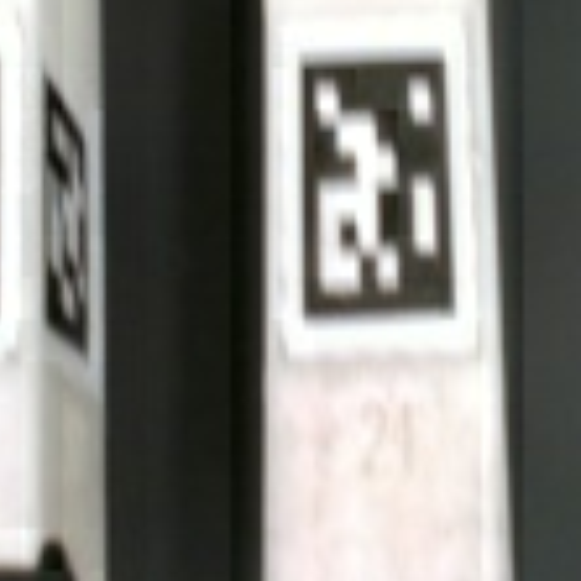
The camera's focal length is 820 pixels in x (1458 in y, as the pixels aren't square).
3D distance between the surface at (175, 253) and the surface at (123, 557) (cm)	2.8
depth at the surface at (238, 510) (cm)	13.4
distance from camera to the surface at (541, 138) (cm)	13.6
the surface at (175, 253) range from camera (cm)	13.7
estimated 3D distance, the surface at (175, 452) to the surface at (238, 510) (cm)	1.1
lens-to-surface at (175, 452) distance (cm)	13.5
distance from camera to the surface at (191, 541) (cm)	13.4
